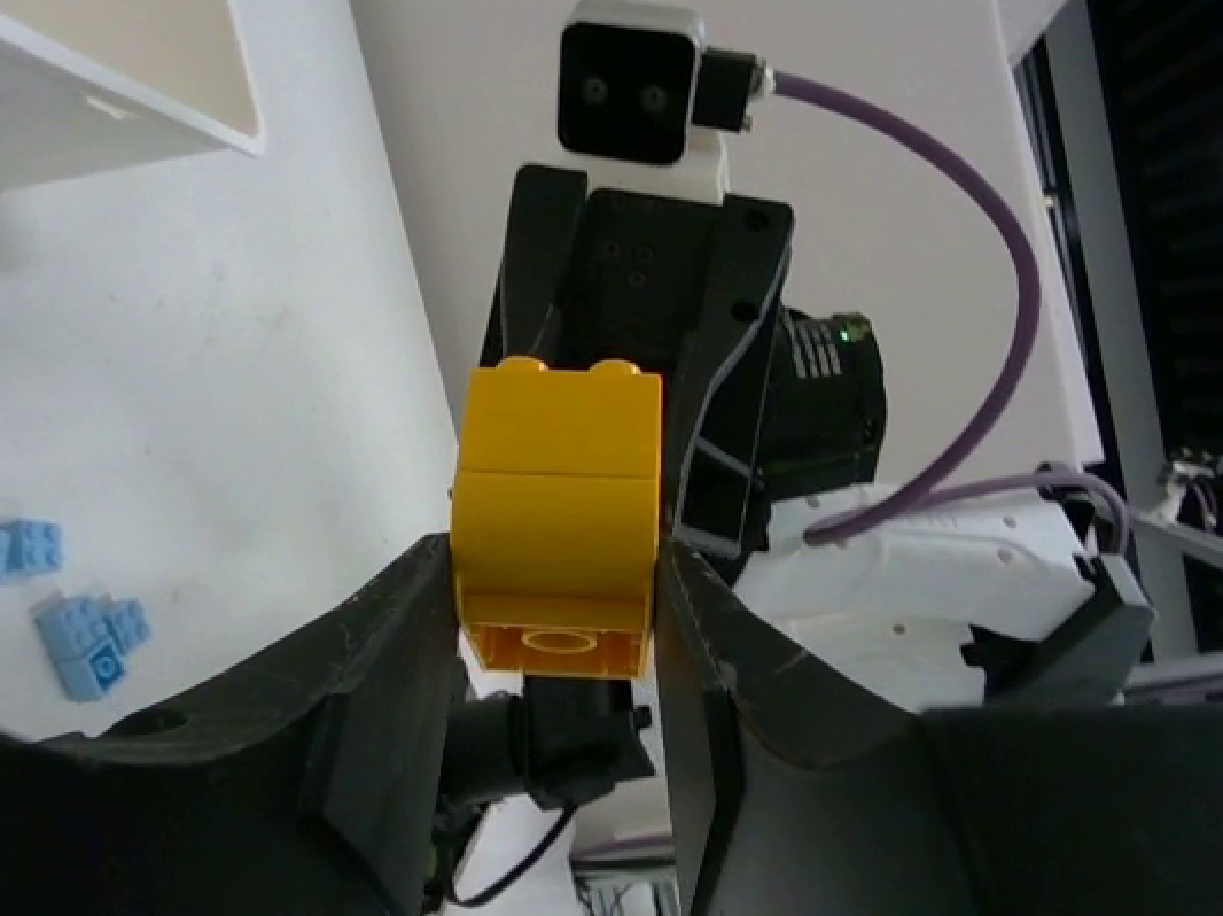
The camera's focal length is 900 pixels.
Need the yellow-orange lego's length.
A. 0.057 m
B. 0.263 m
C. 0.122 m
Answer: A. 0.057 m
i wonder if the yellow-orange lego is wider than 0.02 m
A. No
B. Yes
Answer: B. Yes
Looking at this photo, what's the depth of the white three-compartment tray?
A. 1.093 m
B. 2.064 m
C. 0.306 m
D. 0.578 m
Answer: C. 0.306 m
